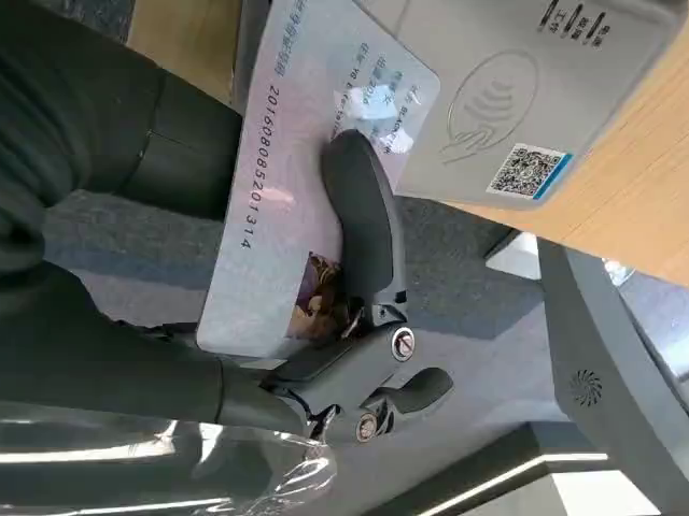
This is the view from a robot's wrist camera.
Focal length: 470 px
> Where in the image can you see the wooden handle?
No wooden handle in view
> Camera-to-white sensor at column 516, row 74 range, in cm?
13.0
